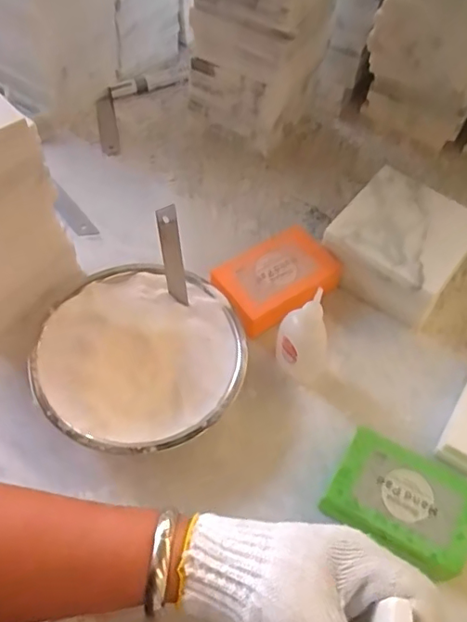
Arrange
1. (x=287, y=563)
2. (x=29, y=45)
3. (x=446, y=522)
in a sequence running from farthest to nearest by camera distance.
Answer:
1. (x=29, y=45)
2. (x=446, y=522)
3. (x=287, y=563)

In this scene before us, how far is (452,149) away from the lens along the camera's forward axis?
0.609 meters

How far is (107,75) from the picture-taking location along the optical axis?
0.635m

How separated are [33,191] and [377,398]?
0.296 m

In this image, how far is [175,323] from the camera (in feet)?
1.416

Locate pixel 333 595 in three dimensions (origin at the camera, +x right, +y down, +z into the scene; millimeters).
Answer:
(51, 146, 289)

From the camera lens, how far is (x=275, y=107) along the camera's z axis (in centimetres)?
54.9

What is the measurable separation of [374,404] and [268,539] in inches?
6.39

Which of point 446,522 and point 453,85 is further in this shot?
point 453,85

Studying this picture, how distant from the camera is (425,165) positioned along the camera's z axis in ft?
1.980

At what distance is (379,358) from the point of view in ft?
1.501

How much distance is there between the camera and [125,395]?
39.6cm

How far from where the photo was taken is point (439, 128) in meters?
0.618

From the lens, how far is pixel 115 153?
0.587 meters

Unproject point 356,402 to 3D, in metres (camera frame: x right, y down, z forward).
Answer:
(0.095, 0.070, 0.433)

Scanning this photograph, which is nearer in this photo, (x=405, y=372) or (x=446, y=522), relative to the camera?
(x=446, y=522)

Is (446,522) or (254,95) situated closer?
(446,522)

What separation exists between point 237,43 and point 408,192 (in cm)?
20.4

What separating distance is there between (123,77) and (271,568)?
1.847 feet

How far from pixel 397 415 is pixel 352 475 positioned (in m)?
0.076

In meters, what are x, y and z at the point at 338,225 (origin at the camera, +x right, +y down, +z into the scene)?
(0.087, -0.070, 0.464)

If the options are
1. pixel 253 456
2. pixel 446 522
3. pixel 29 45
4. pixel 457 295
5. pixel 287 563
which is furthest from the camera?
pixel 29 45

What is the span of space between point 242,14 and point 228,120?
122mm
